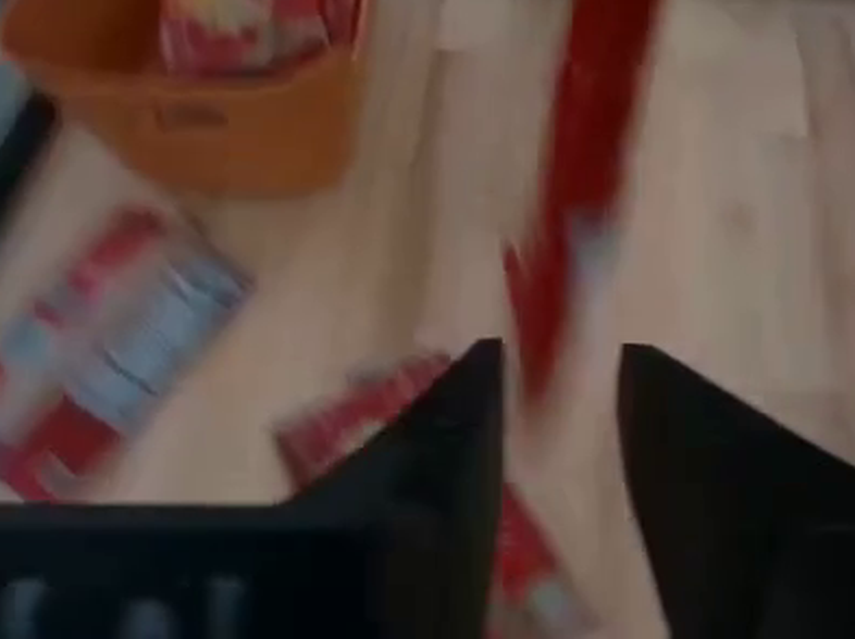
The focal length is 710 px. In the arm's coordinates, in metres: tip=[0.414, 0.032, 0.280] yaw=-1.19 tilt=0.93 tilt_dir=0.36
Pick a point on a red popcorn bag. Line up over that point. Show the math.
Red popcorn bag: at (534, 603)
Going straight down, the gripper lands at: (519, 609)
Gap right in the image ≈ 0.007 m
Gap up in the image ≈ 0.003 m
Image right, in the arm's axes = (cos(yaw), sin(yaw)) = (cos(-1.19), sin(-1.19)) = (0.372, -0.928)
Image up, in the arm's axes = (-sin(yaw), cos(yaw)) = (0.928, 0.372)
Move = gap right × image right + gap up × image up = 0.007 × (0.372, -0.928) + 0.003 × (0.928, 0.372) = (0.005, -0.005) m
Goal = tip + move = (0.414, 0.032) + (0.005, -0.005) = (0.419, 0.027) m
Distance to move = √(0.005² + (-0.005)²) = 0.007 m
Already lined up (within 0.02 m)? 0.007 < 0.02, so yes
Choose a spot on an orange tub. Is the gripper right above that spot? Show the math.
Orange tub: at (229, 138)
Going straight down, the gripper lands at: (519, 609)
Gap right in the image ≈ -0.162 m
Gap up in the image ≈ 0.225 m
Image right, in the arm's axes = (cos(yaw), sin(yaw)) = (cos(-1.19), sin(-1.19)) = (0.372, -0.928)
Image up, in the arm's axes = (-sin(yaw), cos(yaw)) = (0.928, 0.372)
Move = gap right × image right + gap up × image up = -0.162 × (0.372, -0.928) + 0.225 × (0.928, 0.372) = (0.149, 0.234) m
Goal = tip + move = (0.414, 0.032) + (0.149, 0.234) = (0.563, 0.266) m
Distance to move = √(0.149² + 0.234²) = 0.277 m
Lined up (within 0.02 m)? 0.277 ≥ 0.02, so no
